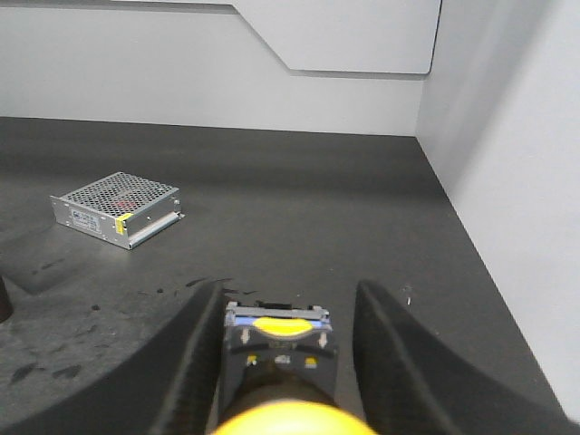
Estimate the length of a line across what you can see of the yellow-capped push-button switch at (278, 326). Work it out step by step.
Physical size ≈ 1.4 cm
Endpoints: (254, 326), (312, 327)
Apparent size = √((312 − 254)² + (327 − 326)²) = 58 px
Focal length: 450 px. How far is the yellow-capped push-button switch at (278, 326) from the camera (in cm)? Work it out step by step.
Distance from the camera = focal length × physical size / apparent size = 450 × 1.4 / 58 = 10.9 cm
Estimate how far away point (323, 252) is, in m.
0.535
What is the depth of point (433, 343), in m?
0.087
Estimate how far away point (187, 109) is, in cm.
94.0
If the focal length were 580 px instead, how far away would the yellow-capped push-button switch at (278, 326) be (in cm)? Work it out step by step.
Distance from the camera = focal length × physical size / apparent size = 580 × 1.4 / 58 = 14.0 cm
